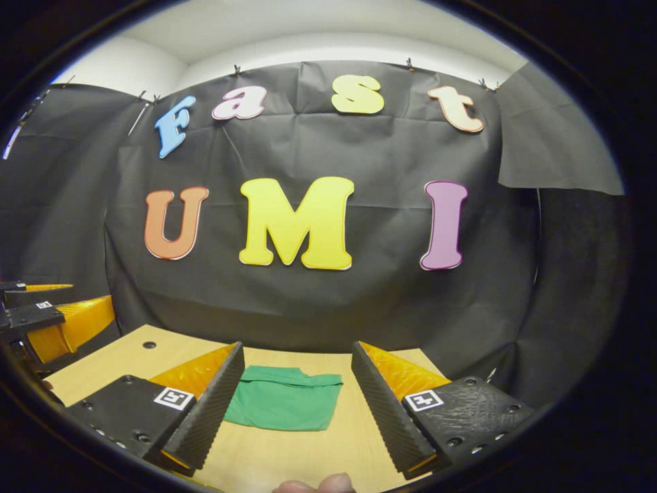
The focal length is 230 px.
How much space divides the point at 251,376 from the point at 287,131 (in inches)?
35.33

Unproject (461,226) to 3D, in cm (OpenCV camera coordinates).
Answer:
(45.0, -7.8, 63.5)

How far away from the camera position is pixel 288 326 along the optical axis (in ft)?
2.14

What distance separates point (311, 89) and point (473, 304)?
3.655 ft

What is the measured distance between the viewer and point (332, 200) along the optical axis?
0.65m

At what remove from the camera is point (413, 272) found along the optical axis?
64.8 centimetres

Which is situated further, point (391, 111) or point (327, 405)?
point (391, 111)

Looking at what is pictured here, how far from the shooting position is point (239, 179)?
2.121ft

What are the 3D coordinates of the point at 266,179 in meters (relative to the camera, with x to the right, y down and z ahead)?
(-0.191, -0.245, 0.648)

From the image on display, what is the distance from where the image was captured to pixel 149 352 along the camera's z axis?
45.1 centimetres

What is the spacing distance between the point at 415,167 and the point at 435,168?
0.08 meters

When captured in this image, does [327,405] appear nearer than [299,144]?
Yes

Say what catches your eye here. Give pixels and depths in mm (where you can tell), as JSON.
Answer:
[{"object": "table", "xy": [300, 452]}, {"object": "green shirt", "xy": [283, 407], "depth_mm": 382}, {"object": "black cloth wall", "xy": [340, 294], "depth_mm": 645}]

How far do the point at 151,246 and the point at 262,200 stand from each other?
476 mm

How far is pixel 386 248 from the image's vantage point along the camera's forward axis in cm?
64.3

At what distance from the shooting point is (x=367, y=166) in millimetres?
658

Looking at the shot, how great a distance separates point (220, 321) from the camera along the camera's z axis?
63.8 centimetres
